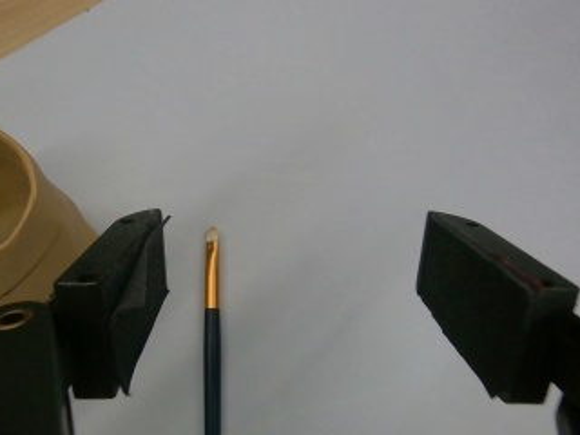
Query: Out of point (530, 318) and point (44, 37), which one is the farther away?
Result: point (44, 37)
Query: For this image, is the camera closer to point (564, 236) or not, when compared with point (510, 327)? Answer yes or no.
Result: No
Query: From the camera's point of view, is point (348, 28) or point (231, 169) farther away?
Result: point (348, 28)
